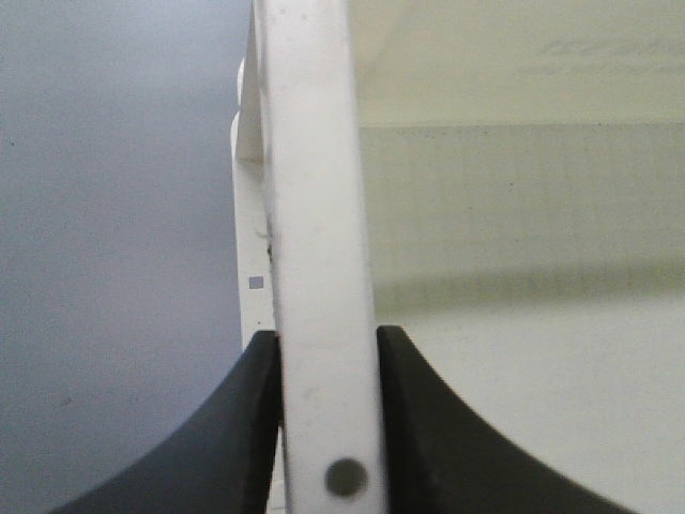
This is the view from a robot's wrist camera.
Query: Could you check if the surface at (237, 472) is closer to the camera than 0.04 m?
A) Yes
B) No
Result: B
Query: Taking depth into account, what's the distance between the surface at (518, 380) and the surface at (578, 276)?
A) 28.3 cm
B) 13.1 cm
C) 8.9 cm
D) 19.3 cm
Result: C
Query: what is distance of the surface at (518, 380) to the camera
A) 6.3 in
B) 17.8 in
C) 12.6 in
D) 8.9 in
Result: C
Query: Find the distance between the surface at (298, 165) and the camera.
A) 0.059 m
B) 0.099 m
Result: B
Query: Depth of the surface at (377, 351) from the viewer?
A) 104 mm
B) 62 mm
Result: A
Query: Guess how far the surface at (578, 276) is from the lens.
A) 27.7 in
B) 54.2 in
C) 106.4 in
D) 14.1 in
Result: D
